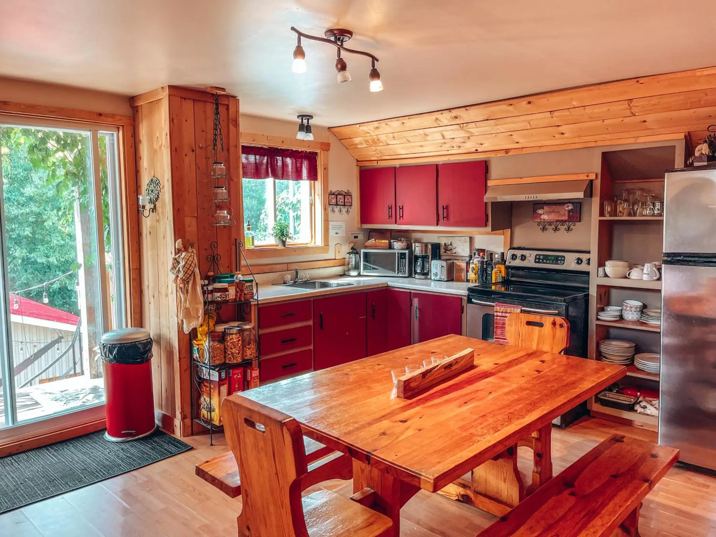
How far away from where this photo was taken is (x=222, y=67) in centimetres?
303

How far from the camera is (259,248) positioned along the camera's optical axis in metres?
4.63

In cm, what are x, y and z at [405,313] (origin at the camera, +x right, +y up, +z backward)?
(43, -41, -481)

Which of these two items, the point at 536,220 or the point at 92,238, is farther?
the point at 536,220

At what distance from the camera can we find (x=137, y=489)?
296cm

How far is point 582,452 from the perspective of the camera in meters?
3.38

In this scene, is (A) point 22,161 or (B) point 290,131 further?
(B) point 290,131

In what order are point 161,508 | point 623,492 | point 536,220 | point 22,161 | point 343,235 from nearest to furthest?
1. point 623,492
2. point 161,508
3. point 22,161
4. point 536,220
5. point 343,235

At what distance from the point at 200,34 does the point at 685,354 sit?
315 centimetres

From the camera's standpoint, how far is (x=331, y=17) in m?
2.24

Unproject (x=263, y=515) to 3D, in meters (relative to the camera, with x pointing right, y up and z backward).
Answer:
(-0.29, -0.75, -1.62)

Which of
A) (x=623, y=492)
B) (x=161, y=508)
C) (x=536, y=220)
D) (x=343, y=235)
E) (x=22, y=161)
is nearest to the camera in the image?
(x=623, y=492)

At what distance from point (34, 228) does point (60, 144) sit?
0.60 meters

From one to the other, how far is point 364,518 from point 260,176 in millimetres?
3413

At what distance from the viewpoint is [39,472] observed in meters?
3.16

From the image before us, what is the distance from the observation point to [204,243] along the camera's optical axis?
3.68 m

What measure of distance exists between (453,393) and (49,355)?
117 inches

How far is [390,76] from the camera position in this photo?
126 inches

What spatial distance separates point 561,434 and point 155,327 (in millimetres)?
2960

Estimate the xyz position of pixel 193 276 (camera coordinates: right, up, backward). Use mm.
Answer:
(-1063, -53, -3445)

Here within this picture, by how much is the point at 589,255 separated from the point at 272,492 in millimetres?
3405

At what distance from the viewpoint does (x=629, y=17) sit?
226 centimetres

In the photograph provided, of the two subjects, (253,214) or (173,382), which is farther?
(253,214)
